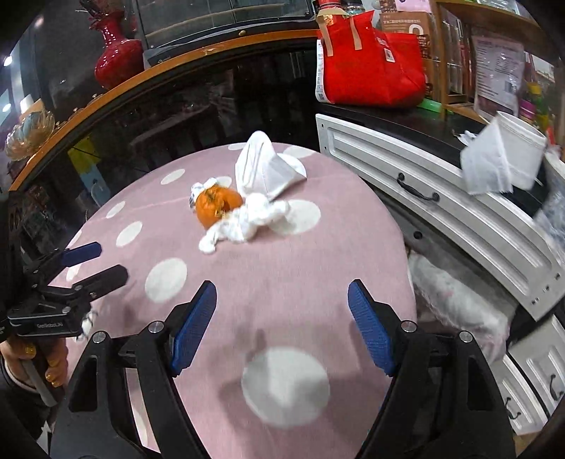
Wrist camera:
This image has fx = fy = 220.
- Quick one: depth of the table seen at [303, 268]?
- 21.6 centimetres
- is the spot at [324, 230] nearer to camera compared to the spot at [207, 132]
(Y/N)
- Y
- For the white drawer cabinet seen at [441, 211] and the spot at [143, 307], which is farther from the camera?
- the white drawer cabinet seen at [441, 211]
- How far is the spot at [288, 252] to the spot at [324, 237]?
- 4.4 centimetres
